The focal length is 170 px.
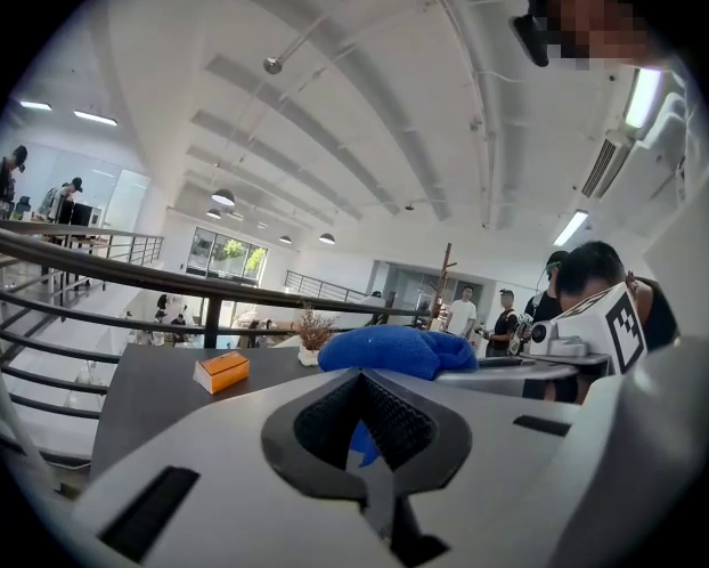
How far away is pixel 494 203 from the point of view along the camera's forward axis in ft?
8.368

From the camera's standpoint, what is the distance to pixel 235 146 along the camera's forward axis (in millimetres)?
2855

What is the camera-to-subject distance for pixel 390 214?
16.759 ft

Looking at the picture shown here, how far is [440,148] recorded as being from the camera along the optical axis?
2174mm

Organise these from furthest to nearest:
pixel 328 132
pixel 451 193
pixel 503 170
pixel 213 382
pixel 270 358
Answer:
pixel 451 193
pixel 328 132
pixel 503 170
pixel 270 358
pixel 213 382

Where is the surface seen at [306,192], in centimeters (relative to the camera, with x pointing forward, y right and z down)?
(479.4, -147.6, -278.7)

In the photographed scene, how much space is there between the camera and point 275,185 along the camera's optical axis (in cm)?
466.7

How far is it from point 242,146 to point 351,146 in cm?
240.2

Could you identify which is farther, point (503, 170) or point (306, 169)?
point (306, 169)

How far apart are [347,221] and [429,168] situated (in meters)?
3.778

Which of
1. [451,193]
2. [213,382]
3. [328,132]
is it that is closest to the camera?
[213,382]

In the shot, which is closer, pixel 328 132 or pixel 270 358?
pixel 270 358

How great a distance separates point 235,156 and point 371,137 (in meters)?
3.435

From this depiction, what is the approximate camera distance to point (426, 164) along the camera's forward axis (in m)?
2.658

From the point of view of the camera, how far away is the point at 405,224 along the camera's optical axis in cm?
485.3

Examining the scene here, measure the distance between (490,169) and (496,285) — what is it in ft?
9.013

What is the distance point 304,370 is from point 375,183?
4.399 metres

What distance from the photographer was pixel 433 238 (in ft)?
14.363

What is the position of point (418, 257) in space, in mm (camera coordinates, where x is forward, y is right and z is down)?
(4659, 1812, -757)

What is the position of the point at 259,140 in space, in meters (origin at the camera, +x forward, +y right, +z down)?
(2.907, -2.125, -3.177)

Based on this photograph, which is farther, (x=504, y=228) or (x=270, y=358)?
(x=504, y=228)

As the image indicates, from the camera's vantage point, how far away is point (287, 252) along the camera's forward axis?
7068mm

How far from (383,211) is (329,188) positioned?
5.778 ft
